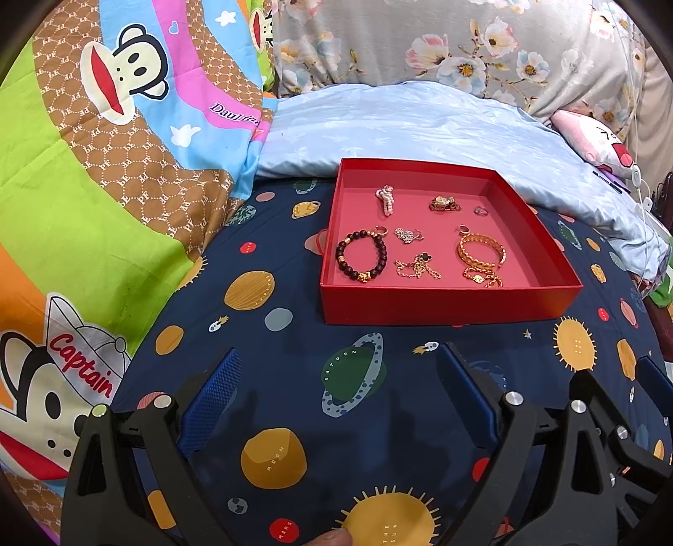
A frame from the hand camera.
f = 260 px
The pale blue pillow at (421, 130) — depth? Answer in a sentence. It's roughly 0.480 m from the lens.
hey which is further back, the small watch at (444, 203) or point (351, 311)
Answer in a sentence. That's the small watch at (444, 203).
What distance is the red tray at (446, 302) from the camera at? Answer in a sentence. The camera is 0.177 m from the red tray at (446, 302).
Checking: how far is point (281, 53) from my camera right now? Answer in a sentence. That's 0.757 m.
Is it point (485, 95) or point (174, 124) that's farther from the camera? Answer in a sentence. Point (485, 95) is further.
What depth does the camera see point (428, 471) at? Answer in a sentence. That's 0.124 m.
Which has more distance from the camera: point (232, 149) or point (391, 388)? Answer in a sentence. Point (232, 149) is deeper.
